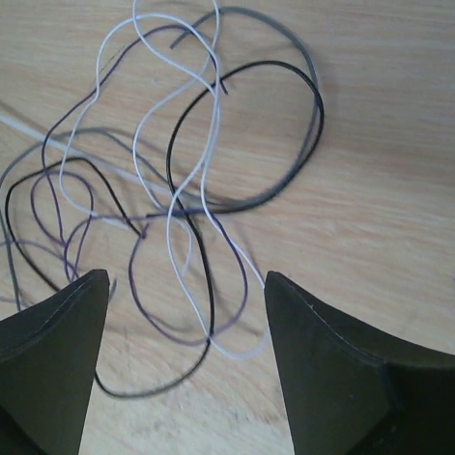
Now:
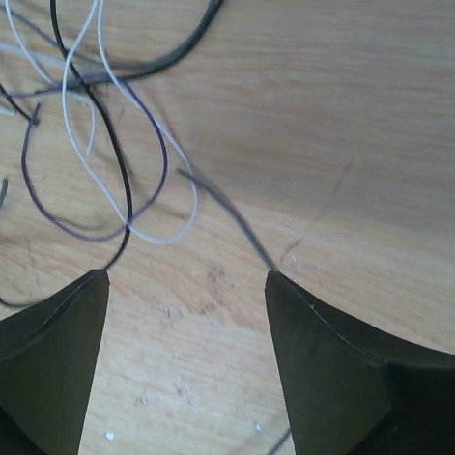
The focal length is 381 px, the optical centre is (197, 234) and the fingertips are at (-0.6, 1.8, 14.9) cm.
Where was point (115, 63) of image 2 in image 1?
[211, 199]
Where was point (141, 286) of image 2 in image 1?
[215, 386]
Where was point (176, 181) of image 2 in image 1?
[254, 302]
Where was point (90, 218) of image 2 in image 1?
[177, 321]
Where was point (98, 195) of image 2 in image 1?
[186, 303]
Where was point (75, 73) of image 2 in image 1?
[180, 205]
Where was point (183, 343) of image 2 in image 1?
[246, 445]
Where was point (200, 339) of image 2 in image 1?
[262, 446]
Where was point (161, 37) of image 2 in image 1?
[252, 181]
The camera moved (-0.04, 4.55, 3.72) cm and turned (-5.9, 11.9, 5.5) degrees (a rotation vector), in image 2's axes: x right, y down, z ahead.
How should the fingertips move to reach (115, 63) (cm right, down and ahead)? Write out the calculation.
In image 1: (211, 199)
Lens distortion: small
Without the rotation = (211, 199) rotated by (5.9, -11.9, -5.5) degrees = (125, 161)
Parallax in y = 161 - 63 = 98 px
Pixels from centre = 161 - 234 = -73 px
Depth = (focal length * move down - pixels from centre * move ahead) / parallax = (381 * 4.55 - (-73) * 3.72) / 98 = (1733.55 - (-271.56)) / 98 = 2005.11 / 98 = 20.5 cm
Right of the camera = (x - centre x) * depth / focal length = (115 - 197) * 20.5 / 381 = -4.4 cm
Down from the camera = (y - centre y) * depth / focal length = (63 - 234) * 20.5 / 381 = -9.2 cm
From the fingertips = (right, down, depth) - fingertips = (-4.4, -9.2, 20.5) - (-0.6, 1.8, 14.9) = (-3.8, -11.0, 5.6) cm
If I closed now, would that point be between the fingertips? no
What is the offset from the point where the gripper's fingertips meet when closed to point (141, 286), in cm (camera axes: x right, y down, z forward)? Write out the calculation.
In image 1: (215, 386)
Lens distortion: small
Without the rotation = (215, 386) rotated by (5.9, -11.9, -5.5) degrees = (149, 345)
Parallax in y = 345 - 286 = 59 px
Pixels from centre = 345 - 234 = 111 px
Depth = (focal length * move down - pixels from centre * move ahead) / parallax = (381 * 4.55 - 111 * 3.72) / 59 = (1733.55 - 412.92) / 59 = 1320.63 / 59 = 22.4 cm
Right of the camera = (x - centre x) * depth / focal length = (141 - 197) * 22.4 / 381 = -3.3 cm
Down from the camera = (y - centre y) * depth / focal length = (286 - 234) * 22.4 / 381 = 3.1 cm
From the fingertips = (right, down, depth) - fingertips = (-3.3, 3.1, 22.4) - (-0.6, 1.8, 14.9) = (-2.7, 1.3, 7.5) cm
If I closed now, would that point be between the fingertips? no
